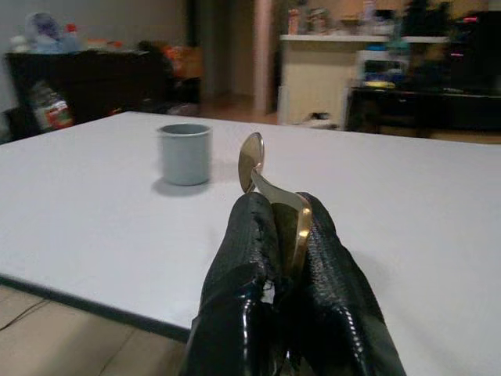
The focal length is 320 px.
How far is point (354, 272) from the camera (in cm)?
6.3
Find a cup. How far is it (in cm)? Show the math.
Pixel: (185, 154)
Opposite edges: (160, 154), (210, 154)
Apparent size = 210 - 160 = 50 px
Actual size ~ 7.0 cm
Distance = focal length * actual size / apparent size = 320 * 7.0 / 50 = 44.8 cm
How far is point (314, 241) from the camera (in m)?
0.068
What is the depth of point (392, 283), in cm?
27.6
